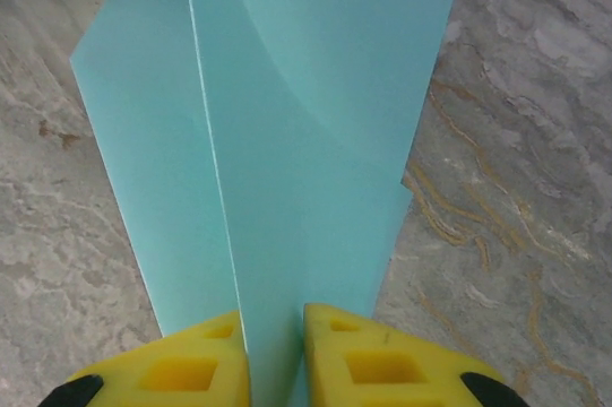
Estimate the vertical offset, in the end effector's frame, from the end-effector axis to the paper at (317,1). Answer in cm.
up 5.9
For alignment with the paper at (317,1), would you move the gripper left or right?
right
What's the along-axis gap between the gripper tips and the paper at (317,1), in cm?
6.6
